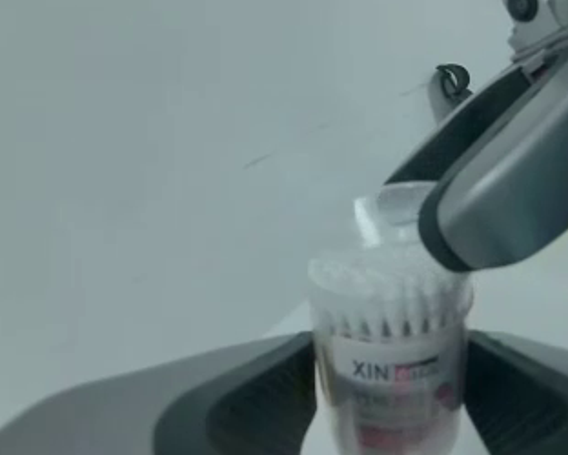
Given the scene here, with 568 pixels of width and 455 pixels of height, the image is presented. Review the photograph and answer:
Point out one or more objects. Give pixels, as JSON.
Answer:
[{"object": "clear round cotton swab container", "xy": [390, 363]}]

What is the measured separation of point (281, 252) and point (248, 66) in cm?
55.5

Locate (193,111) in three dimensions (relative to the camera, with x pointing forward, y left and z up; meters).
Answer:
(0.731, 0.252, 0.296)

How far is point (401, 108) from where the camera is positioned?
3.274 feet

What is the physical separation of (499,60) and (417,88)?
120.5cm

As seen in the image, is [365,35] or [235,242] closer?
[235,242]

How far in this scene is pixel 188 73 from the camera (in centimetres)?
72.1

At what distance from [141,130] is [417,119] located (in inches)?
40.07

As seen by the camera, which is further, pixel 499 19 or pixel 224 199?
pixel 499 19

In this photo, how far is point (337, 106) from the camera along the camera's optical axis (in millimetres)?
889

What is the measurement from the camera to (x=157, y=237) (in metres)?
0.707

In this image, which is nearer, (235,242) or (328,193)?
(235,242)

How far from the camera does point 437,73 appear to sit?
110.1cm

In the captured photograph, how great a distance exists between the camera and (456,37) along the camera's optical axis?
1179mm

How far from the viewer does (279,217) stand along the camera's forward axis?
819 mm

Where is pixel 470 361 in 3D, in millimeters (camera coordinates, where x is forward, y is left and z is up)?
(70, -55, -46)

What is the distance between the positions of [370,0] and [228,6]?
64.9cm

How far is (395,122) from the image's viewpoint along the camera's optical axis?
0.988m
